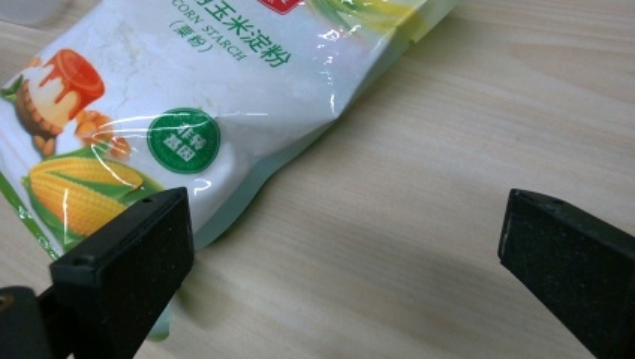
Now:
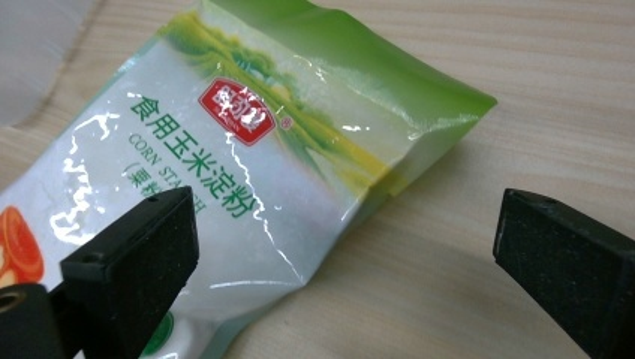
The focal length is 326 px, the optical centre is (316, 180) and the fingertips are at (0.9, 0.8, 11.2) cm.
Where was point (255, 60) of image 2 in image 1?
out of view
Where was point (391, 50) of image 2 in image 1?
out of view
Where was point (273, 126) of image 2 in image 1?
out of view
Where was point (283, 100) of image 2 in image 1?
out of view
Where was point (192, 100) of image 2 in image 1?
out of view
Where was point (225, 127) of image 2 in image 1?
[260, 1]
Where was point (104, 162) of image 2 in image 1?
[150, 17]
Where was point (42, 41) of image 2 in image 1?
out of view
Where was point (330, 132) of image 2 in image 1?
out of view
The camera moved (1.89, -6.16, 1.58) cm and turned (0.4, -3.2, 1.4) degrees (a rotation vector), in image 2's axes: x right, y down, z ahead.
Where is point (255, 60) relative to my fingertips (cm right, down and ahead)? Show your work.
Match in image 1: out of view, so can't triangulate
Estimated depth ≈ 13.9 cm
Right of the camera = (x − centre x) × depth / focal length = (255 − 316) × 13.9 / 326 = -2.6 cm
Down from the camera = (y − centre y) × depth / focal length = (60 − 180) × 13.9 / 326 = -5.1 cm
From the fingertips = (right, down, depth) − fingertips = (-2.6, -5.1, 13.9) − (0.9, 0.8, 11.2) = (-3.5, -5.9, 2.7) cm
Between the fingers? no
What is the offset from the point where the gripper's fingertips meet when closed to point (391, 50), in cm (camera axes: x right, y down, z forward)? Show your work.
Match in image 1: out of view, so can't triangulate
Estimated depth ≈ 13.2 cm
Right of the camera = (x − centre x) × depth / focal length = (391 − 316) × 13.2 / 326 = 3.0 cm
Down from the camera = (y − centre y) × depth / focal length = (50 − 180) × 13.2 / 326 = -5.3 cm
From the fingertips = (right, down, depth) − fingertips = (3.0, -5.3, 13.2) − (0.9, 0.8, 11.2) = (2.1, -6.1, 2.0) cm
Between the fingers? no
